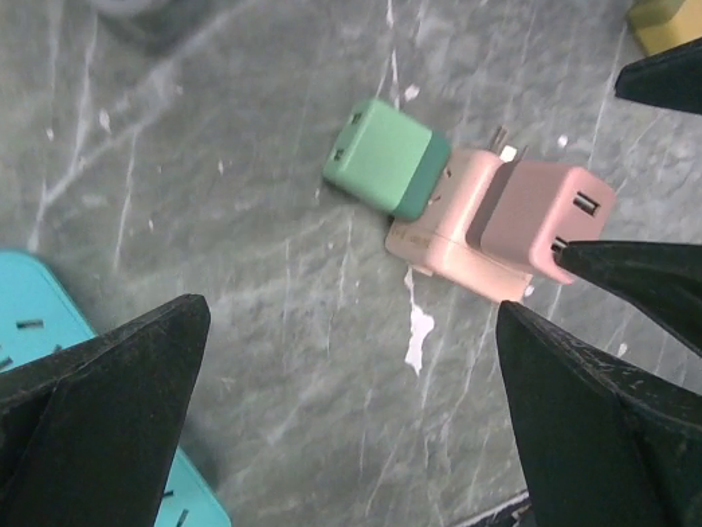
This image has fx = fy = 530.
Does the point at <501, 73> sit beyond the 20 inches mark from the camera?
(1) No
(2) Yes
1
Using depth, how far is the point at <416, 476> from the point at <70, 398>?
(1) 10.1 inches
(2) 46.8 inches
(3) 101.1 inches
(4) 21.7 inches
1
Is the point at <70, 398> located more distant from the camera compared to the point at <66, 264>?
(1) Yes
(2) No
2
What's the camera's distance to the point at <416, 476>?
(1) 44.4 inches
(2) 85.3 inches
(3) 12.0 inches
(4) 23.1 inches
3
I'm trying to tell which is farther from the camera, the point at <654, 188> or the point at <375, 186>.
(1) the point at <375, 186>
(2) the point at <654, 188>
2
